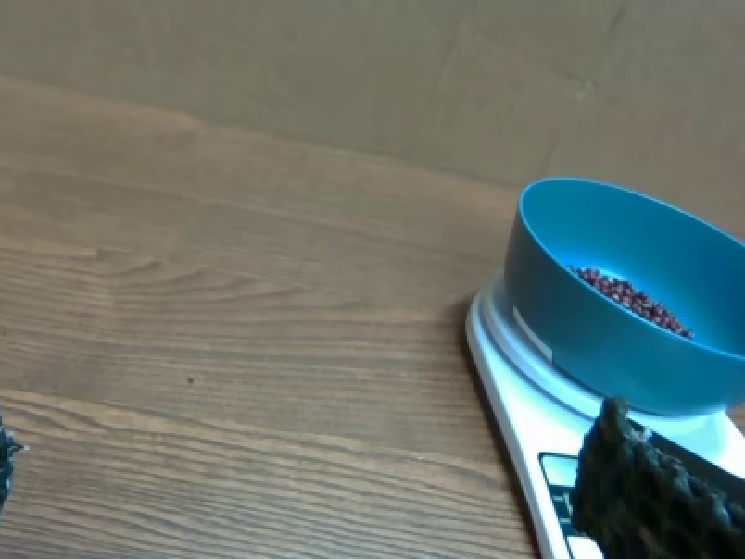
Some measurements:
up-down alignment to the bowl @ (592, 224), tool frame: Down by 10.7 cm
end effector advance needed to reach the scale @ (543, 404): 18.2 cm
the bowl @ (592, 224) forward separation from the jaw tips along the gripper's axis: 30.3 cm
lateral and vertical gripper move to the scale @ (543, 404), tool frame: Right by 13.2 cm and down by 15.8 cm
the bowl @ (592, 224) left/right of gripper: Right
